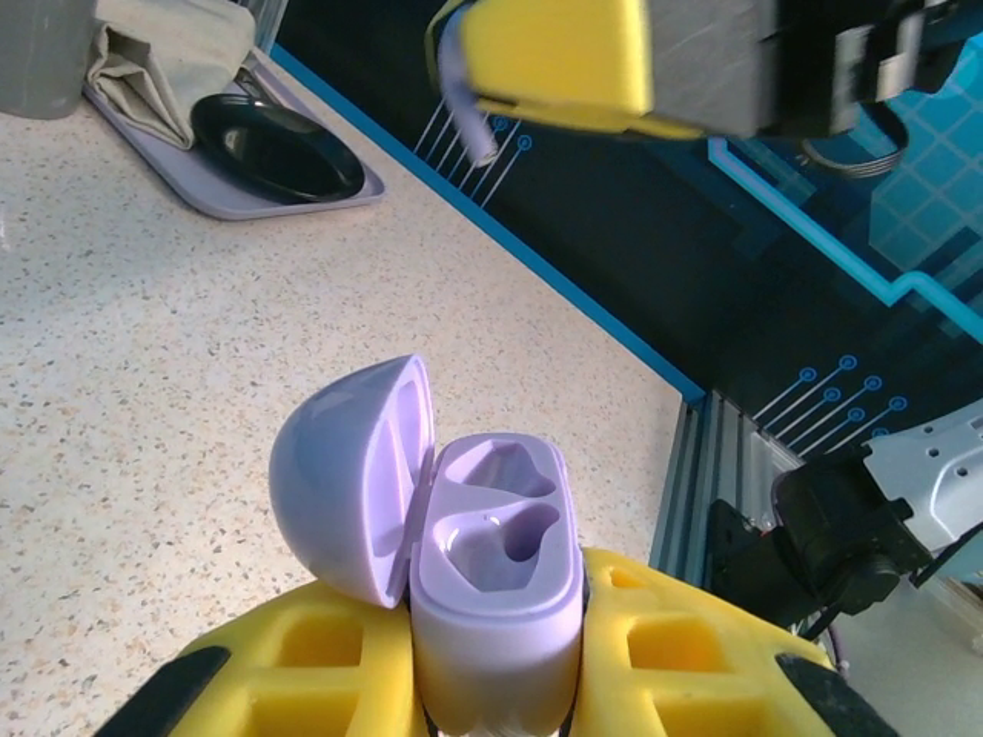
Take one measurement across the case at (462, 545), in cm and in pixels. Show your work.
Physical size ≈ 4.5 cm
Edges: (331, 386), (575, 682)
Apparent size = sqrt((575 - 331)^2 + (682 - 386)^2) = 384 px
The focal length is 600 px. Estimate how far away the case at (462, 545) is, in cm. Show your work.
Distance = focal length * physical size / apparent size = 600 * 4.5 / 384 = 7.0 cm
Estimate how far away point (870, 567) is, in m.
0.37
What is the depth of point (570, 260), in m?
0.74
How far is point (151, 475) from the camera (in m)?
0.29
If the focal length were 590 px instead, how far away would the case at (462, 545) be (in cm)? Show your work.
Distance = focal length * physical size / apparent size = 590 * 4.5 / 384 = 6.9 cm
